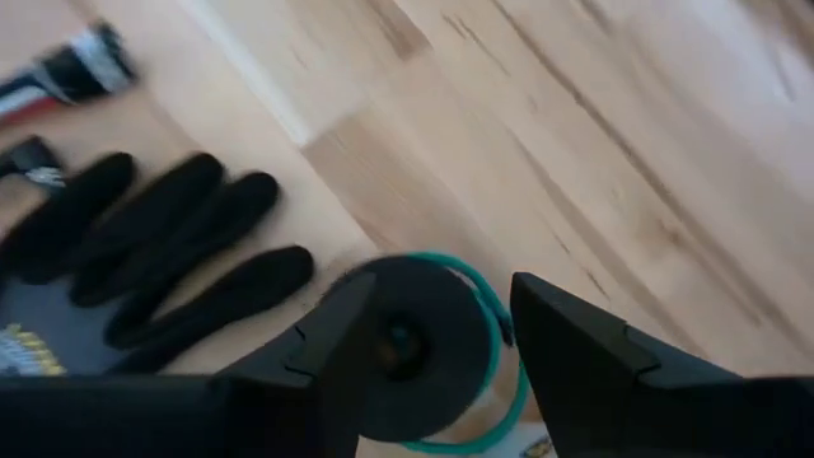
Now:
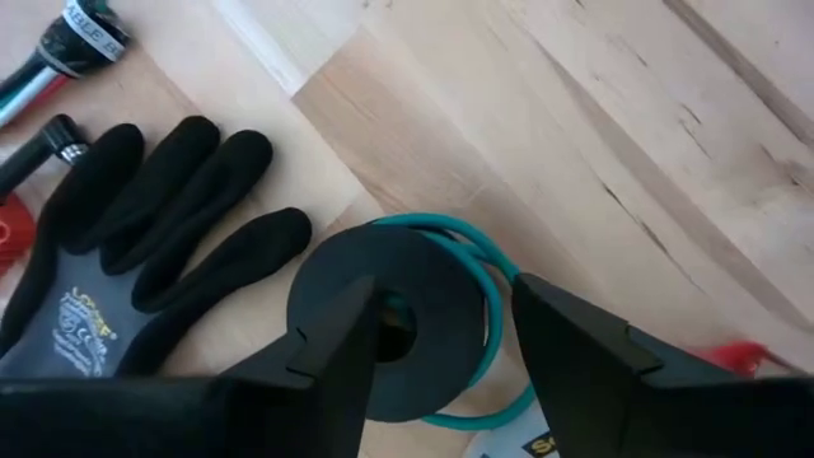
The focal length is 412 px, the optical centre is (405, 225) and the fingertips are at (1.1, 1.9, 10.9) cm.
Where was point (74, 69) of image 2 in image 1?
[68, 94]
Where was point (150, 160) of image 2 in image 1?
[148, 189]
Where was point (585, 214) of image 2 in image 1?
[546, 262]
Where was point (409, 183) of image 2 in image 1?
[402, 228]
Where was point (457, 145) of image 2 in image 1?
[444, 200]
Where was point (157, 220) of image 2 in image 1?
[136, 252]
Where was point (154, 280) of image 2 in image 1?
[134, 313]
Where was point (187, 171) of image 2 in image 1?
[191, 202]
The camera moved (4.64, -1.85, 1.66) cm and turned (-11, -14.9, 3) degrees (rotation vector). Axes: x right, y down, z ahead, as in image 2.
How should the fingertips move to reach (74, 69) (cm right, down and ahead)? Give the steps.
Same point in image 1: (68, 94)
Lens distortion: small
With the camera's turn undone = (68, 94) rotated by (11, 14.9, -3) degrees = (195, 44)
Parallax in x = 195 - 74 = 121 px
Pixels from centre = 195 - 405 = -210 px
Depth = (focal length * move right - pixels from centre * move ahead) / parallax = (412 * 4.64 - (-210) * 1.66) / 121 = (1911.68 - (-348.6)) / 121 = 2260.28 / 121 = 18.7 cm
Right of the camera: about -15.2 cm
Down from the camera: about -7.2 cm
Offset = (right, down, depth) - fingertips = (-15.2, -7.2, 18.7) - (1.1, 1.9, 10.9) = (-16.3, -9.1, 7.8) cm
Between the fingers? no
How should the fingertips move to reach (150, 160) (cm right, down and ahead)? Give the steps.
Same point in image 1: (148, 189)
Lens distortion: small
With the camera's turn undone = (148, 189) rotated by (11, 14.9, -3) degrees = (270, 126)
Parallax in x = 270 - 150 = 120 px
Pixels from centre = 270 - 405 = -135 px
Depth = (focal length * move right - pixels from centre * move ahead) / parallax = (412 * 4.64 - (-135) * 1.66) / 120 = (1911.68 - (-224.1)) / 120 = 2135.78 / 120 = 17.8 cm
Right of the camera = (x - centre x) * depth / focal length = (150 - 405) * 17.8 / 412 = -11.0 cm
Down from the camera = (y - centre y) * depth / focal length = (160 - 225) * 17.8 / 412 = -2.8 cm
Offset = (right, down, depth) - fingertips = (-11.0, -2.8, 17.8) - (1.1, 1.9, 10.9) = (-12.1, -4.7, 6.9) cm
Between the fingers? no
